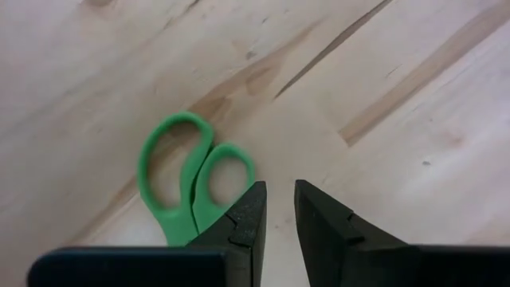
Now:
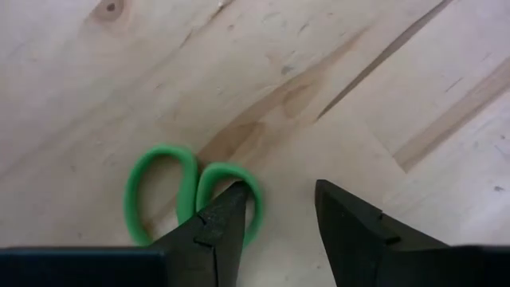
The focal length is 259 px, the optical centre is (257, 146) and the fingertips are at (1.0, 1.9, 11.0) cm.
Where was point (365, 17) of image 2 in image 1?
[316, 14]
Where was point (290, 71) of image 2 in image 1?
[253, 56]
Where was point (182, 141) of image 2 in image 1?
[161, 112]
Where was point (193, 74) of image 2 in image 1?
[172, 54]
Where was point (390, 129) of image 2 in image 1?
[337, 109]
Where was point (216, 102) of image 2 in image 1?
[191, 80]
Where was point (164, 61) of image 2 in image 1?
[147, 43]
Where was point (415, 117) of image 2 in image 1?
[358, 100]
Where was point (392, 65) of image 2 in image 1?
[339, 55]
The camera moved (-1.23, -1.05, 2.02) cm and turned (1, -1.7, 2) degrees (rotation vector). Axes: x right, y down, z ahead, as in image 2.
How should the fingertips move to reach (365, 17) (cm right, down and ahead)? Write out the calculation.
In image 1: (316, 14)
Lens distortion: small
With the camera's turn undone = (316, 14) rotated by (-1, 1.7, -2) degrees = (319, 17)
Parallax in x = 319 − 365 = -46 px
Pixels from centre = 319 − 257 = 62 px
Depth = (focal length × move right − pixels from centre × move ahead) ÷ parallax = (259 × (-1.23) − 62 × 2.02) ÷ (-46) = (-318.57 − 125.24) ÷ (-46) = -443.81 ÷ (-46) = 9.6 cm
Right of the camera = (x − centre x) × depth ÷ focal length = (365 − 257) × 9.6 ÷ 259 = 4.0 cm
Down from the camera = (y − centre y) × depth ÷ focal length = (17 − 146) × 9.6 ÷ 259 = -4.8 cm
Offset = (right, down, depth) − fingertips = (4.0, -4.8, 9.6) − (1.0, 1.9, 11.0) = (3.0, -6.7, -1.4) cm
Would closing now pinch that exact spot? no
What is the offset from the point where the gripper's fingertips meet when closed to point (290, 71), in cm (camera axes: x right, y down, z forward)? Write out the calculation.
In image 1: (253, 56)
Lens distortion: small
With the camera's turn undone = (253, 56) rotated by (-1, 1.7, -2) degrees = (258, 61)
Parallax in x = 258 − 290 = -32 px
Pixels from centre = 258 − 257 = 1 px
Depth = (focal length × move right − pixels from centre × move ahead) ÷ parallax = (259 × (-1.23) − 1 × 2.02) ÷ (-32) = (-318.57 − 2.02) ÷ (-32) = -320.59 ÷ (-32) = 10.0 cm
Right of the camera = (x − centre x) × depth ÷ focal length = (290 − 257) × 10.0 ÷ 259 = 1.3 cm
Down from the camera = (y − centre y) × depth ÷ focal length = (71 − 146) × 10.0 ÷ 259 = -2.9 cm
Offset = (right, down, depth) − fingertips = (1.3, -2.9, 10.0) − (1.0, 1.9, 11.0) = (0.3, -4.8, -1.0) cm
Would closing now pinch that exact spot? no
